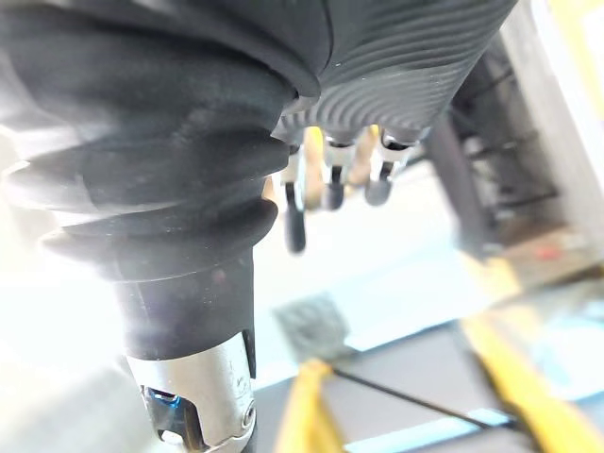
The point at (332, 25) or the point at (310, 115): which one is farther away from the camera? The point at (310, 115).
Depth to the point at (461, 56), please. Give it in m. ~0.075 meters.
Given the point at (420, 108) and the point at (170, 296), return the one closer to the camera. The point at (170, 296).
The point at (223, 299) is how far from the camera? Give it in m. ~0.077 meters.
